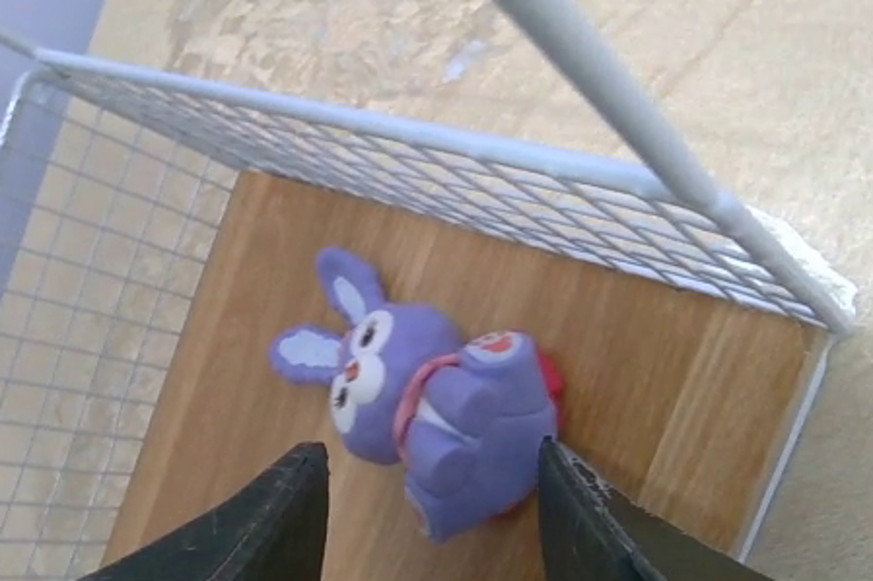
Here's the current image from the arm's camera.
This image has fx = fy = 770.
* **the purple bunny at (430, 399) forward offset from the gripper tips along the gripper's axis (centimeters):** 1.0
